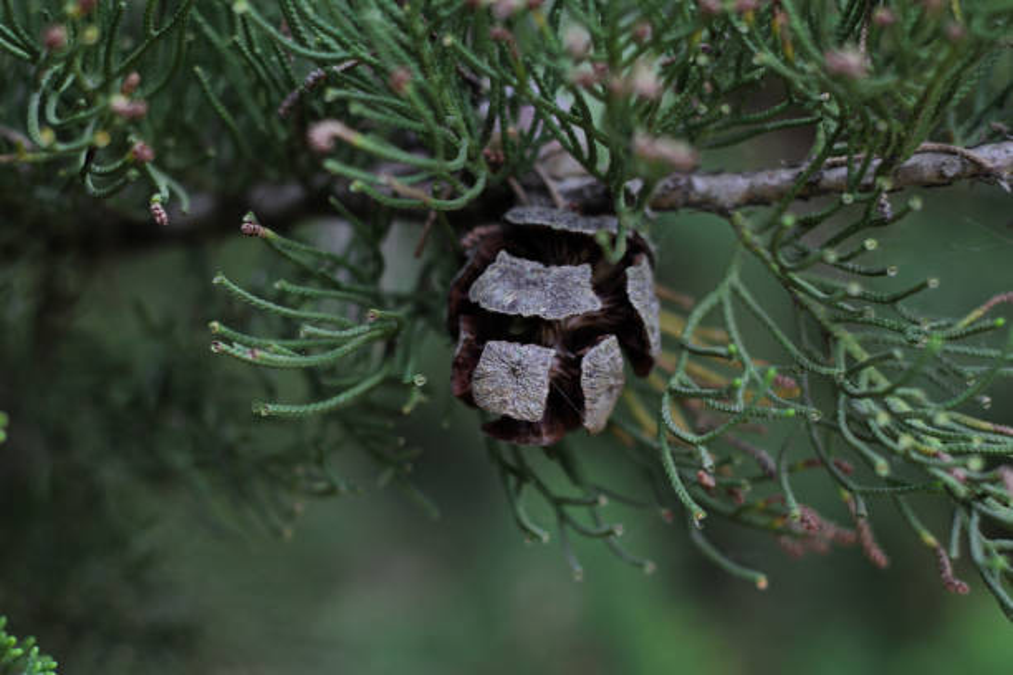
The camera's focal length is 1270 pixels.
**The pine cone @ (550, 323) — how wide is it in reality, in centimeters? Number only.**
2.5

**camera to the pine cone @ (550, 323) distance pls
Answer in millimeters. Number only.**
148

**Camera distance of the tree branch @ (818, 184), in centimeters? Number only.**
15.3

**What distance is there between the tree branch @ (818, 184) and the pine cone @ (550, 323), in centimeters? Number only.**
3.7

